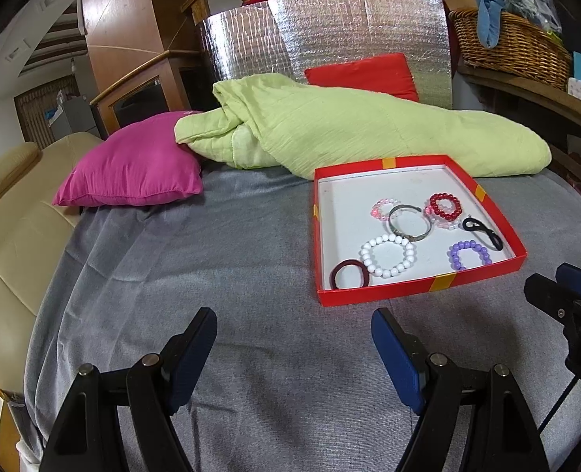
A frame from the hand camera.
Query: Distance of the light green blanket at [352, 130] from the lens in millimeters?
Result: 391 mm.
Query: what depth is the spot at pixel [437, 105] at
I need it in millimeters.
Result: 773 mm.
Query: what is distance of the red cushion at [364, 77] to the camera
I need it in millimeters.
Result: 739 mm.
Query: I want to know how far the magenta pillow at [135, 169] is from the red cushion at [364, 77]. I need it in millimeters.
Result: 818 mm.
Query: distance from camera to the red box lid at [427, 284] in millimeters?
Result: 218 mm.
